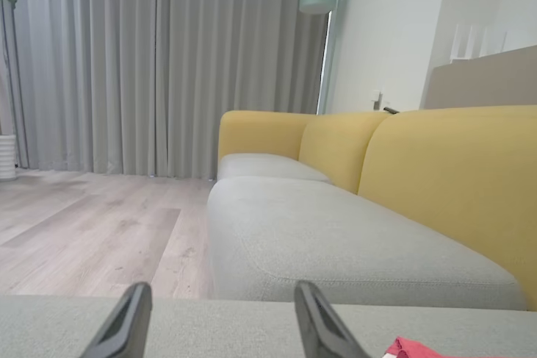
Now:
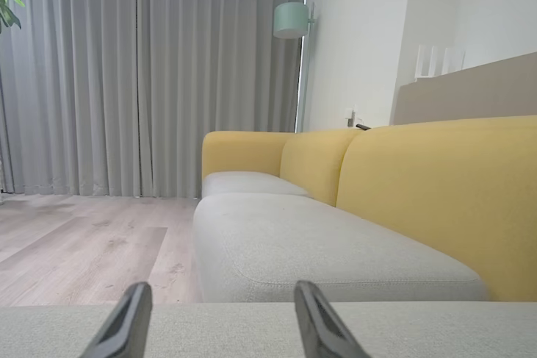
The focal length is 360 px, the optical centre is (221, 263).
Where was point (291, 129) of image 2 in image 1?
[312, 111]
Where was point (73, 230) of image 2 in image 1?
[85, 208]
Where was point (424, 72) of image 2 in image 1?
[461, 53]
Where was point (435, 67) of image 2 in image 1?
[472, 49]
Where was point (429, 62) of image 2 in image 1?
[466, 43]
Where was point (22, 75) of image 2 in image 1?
[38, 46]
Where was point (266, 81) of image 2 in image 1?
[289, 59]
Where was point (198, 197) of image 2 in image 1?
[213, 179]
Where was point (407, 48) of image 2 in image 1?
[444, 26]
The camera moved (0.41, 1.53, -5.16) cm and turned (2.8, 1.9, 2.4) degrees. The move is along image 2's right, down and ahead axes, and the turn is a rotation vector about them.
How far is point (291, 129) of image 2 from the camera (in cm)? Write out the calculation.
In image 1: (312, 111)
Lens distortion: small
With the camera's turn undone = (312, 111) rotated by (-2.8, -1.9, -2.4) degrees = (292, 129)
Disparity in x = 292 - 291 = 1 px, too small to triangulate
Depth by eye ~ 361.3 cm
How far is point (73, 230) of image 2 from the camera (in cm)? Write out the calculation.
In image 1: (85, 208)
Lens distortion: small
With the camera's turn undone = (85, 208) rotated by (-2.8, -1.9, -2.4) degrees = (70, 231)
Disparity in x = 70 - 73 = -3 px, too small to triangulate
Depth by eye ~ 231.4 cm
